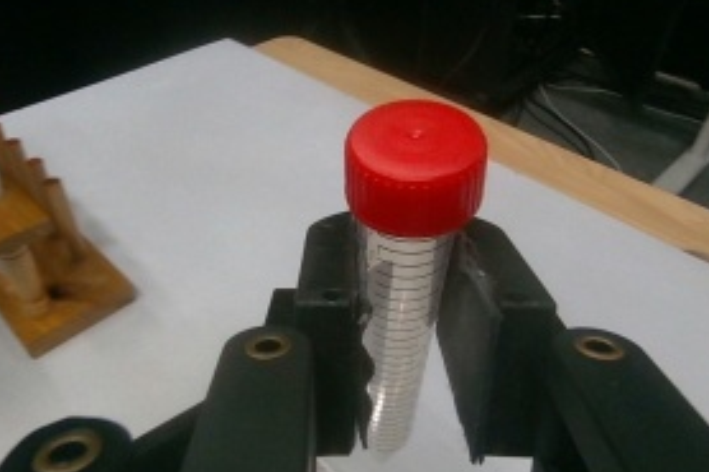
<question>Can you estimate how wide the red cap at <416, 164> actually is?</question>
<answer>Roughly 0.017 meters.</answer>
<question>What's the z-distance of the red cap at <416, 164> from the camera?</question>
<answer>Close to 0.065 meters.</answer>
